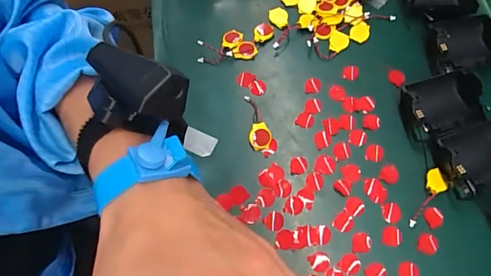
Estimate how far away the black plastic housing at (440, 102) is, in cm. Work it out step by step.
Opposite edges: (400, 118), (482, 93)
Actual size ≈ 7.8 cm
Size in pixels = √((482 - 400)² + (118 - 93)²) = 86 px
Focal length ≈ 390 px
Depth = focal length · actual size / size in pixels = 390 · 7.8 / 86 = 35.4 cm
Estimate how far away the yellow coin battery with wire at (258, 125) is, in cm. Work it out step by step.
Opposite edges: (250, 97), (255, 151)
Actual size ≈ 5.0 cm
Size in pixels = √((255 - 250)² + (151 - 97)²) = 54 px
Depth = focal length · actual size / size in pixels = 390 · 5.0 / 54 = 36.1 cm
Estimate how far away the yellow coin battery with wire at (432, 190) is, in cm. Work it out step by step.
Opposite edges: (435, 167), (413, 227)
Actual size ≈ 5.4 cm
Size in pixels = √((435 - 413)² + (227 - 167)²) = 64 px
Depth = focal length · actual size / size in pixels = 390 · 5.4 / 64 = 32.9 cm
